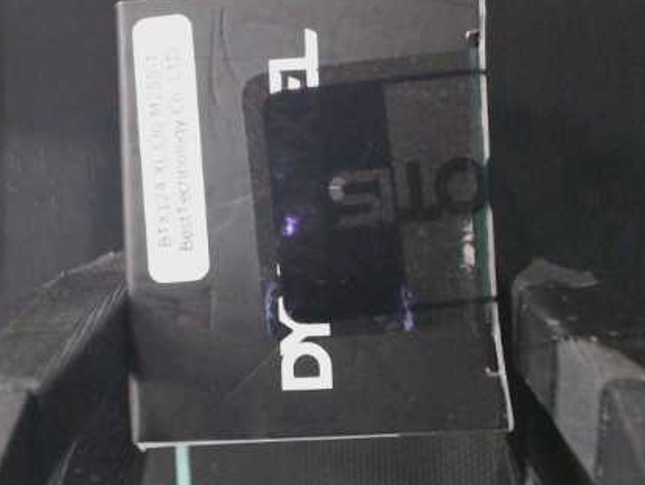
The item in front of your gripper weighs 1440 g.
(1) Which sits in front relative to the camera, pixel <185, 44> or pixel <34, 279>?
Solution: pixel <185, 44>
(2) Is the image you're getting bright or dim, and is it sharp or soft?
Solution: Dim and rather soft
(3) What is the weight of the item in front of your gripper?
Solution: 1440 g
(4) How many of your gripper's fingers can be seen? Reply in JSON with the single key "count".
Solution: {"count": 2}
(5) Find the distance between the box at <306, 168> and the camera. (in inches) Roughly is fine. Digits only.
Solution: 5
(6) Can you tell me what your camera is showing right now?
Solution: A black box with a white label and large white lettering sits between dark gripper fingers, with a dark rectangular patch covering part of the lettering.
(7) camera to pixel <602, 176> distance pls
(in inches) Roughly is fine. Digits only.
Solution: 7
